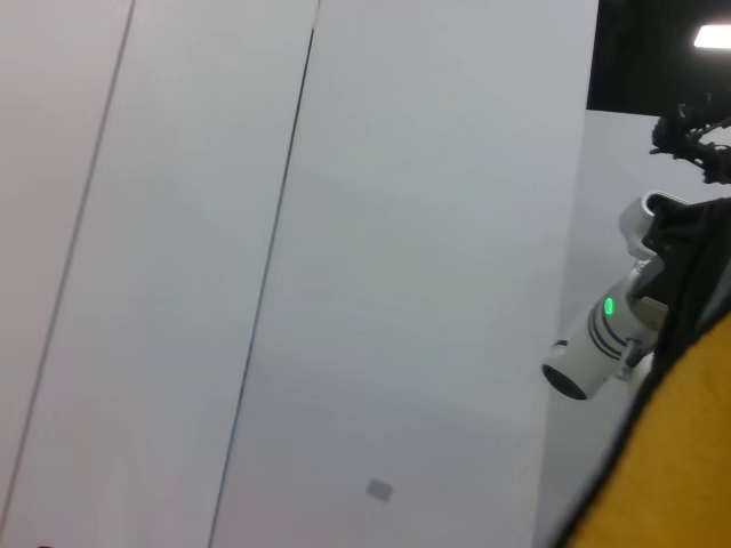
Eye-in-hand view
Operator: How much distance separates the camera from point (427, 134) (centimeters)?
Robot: 92.0 centimeters
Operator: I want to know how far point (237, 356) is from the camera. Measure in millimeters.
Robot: 849 millimeters
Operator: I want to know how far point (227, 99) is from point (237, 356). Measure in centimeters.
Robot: 30.5 centimeters
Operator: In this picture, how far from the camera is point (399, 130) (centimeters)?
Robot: 91.9 centimeters
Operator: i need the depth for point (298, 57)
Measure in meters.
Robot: 0.900 meters
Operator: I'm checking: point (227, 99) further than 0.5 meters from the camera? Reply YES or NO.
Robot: YES
